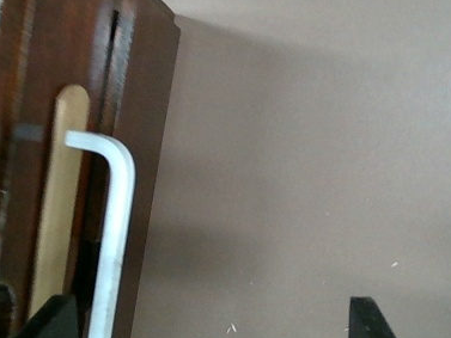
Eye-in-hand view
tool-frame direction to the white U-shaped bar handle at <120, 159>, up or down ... up
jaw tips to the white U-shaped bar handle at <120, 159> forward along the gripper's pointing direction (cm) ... 5
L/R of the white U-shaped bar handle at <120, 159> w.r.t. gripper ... left
